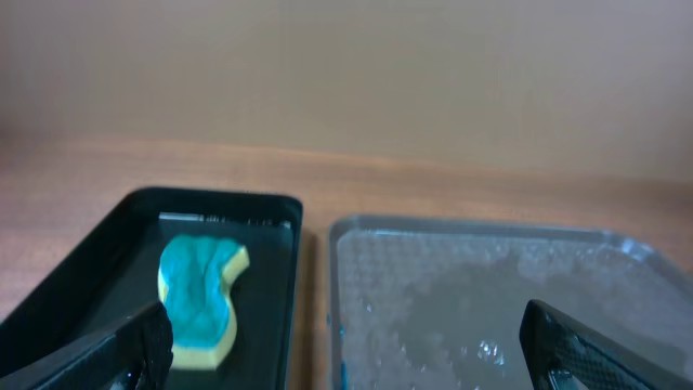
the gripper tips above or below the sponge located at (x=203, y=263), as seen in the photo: Below
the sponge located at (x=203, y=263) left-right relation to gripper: Left
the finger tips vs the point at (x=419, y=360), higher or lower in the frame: Higher
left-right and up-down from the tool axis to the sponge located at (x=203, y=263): Left: 125 mm, down: 114 mm
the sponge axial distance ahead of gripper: 175 mm
